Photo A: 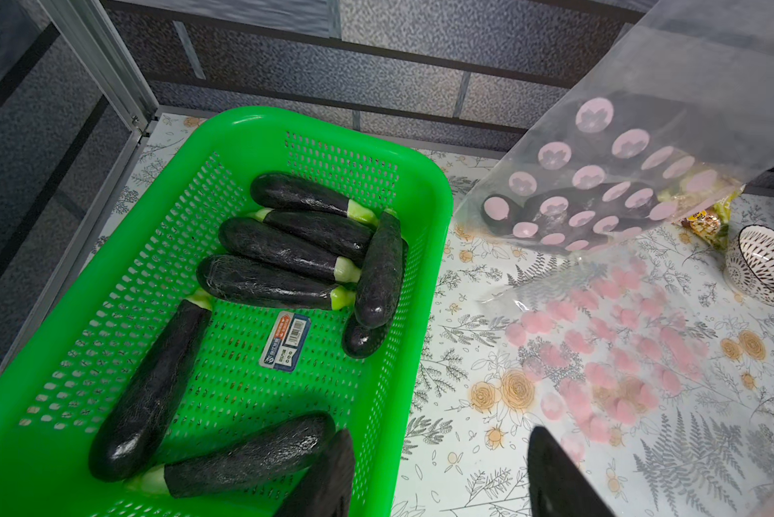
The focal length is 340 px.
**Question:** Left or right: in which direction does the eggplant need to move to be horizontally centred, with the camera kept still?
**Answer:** Right.

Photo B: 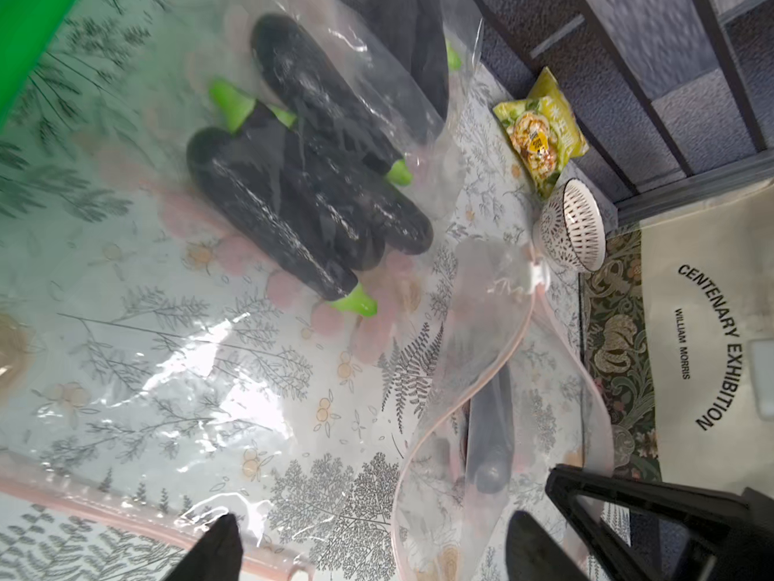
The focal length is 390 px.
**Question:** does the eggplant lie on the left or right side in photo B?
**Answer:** Left.

